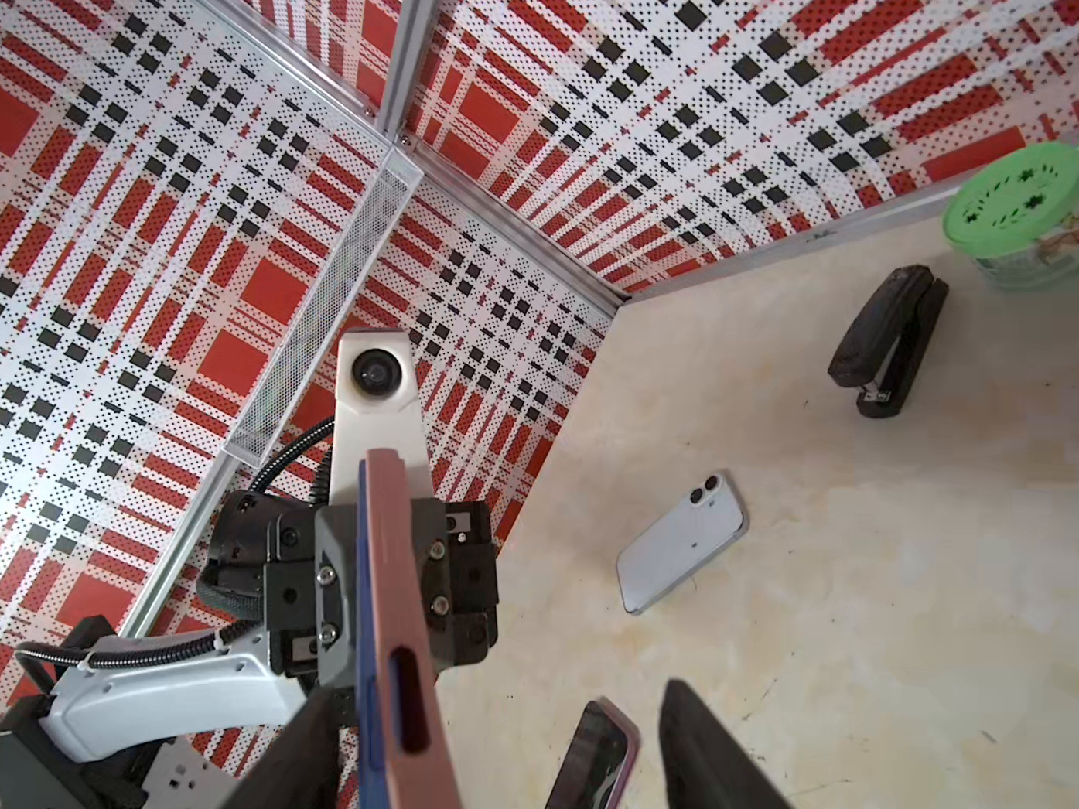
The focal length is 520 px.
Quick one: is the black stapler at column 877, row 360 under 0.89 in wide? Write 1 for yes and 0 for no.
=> 0
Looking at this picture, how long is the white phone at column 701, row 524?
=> roughly 5.7 in
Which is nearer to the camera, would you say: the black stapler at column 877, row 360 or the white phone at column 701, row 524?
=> the black stapler
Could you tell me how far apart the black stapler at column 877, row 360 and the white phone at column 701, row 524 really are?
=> roughly 7.3 in
